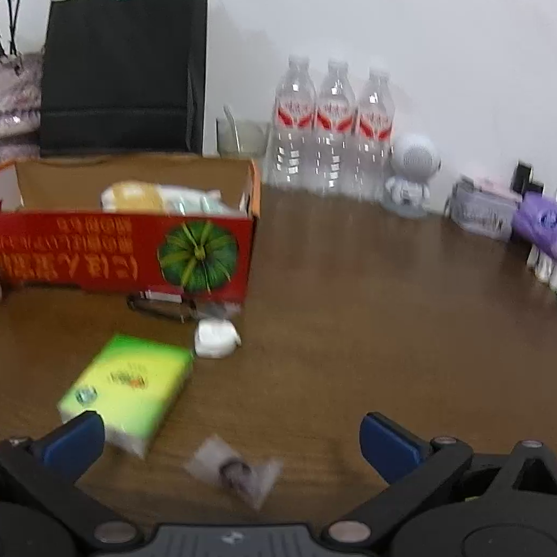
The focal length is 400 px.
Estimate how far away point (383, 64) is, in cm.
51.4
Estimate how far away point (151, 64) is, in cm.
47.2
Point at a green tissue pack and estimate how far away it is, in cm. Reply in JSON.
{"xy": [131, 384], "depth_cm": 19.5}
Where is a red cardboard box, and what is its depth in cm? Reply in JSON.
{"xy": [83, 255], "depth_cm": 28.5}
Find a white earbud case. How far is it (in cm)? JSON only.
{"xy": [214, 338], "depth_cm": 25.2}
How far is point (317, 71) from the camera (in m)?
0.539
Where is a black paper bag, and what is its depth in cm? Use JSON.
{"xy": [125, 74], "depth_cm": 48.5}
